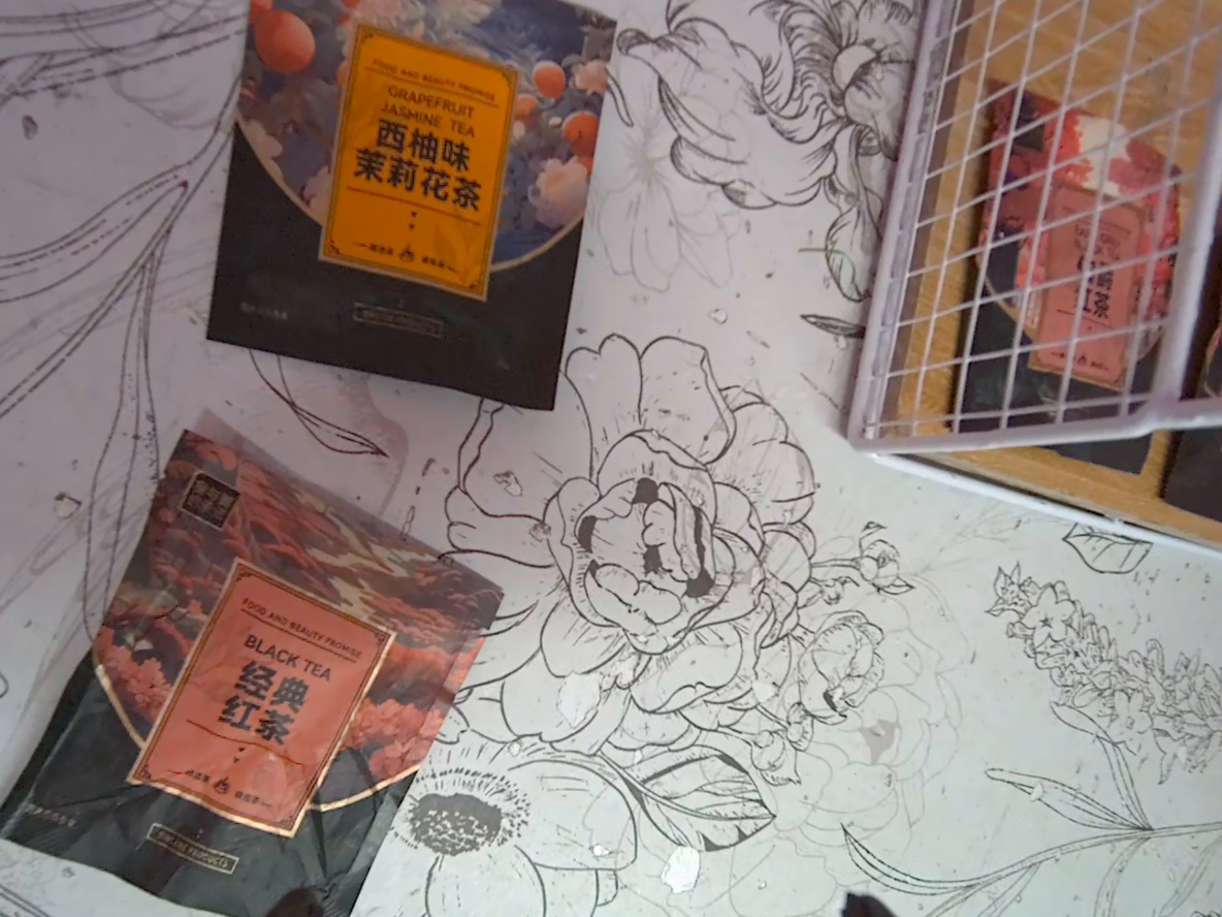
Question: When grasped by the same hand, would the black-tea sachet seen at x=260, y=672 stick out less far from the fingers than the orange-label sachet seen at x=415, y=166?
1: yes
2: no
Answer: 2

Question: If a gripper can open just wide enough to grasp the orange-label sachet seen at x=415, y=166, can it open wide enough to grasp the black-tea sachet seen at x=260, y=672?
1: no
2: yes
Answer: 1

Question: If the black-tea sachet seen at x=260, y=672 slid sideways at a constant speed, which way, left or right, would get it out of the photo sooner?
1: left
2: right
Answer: 1

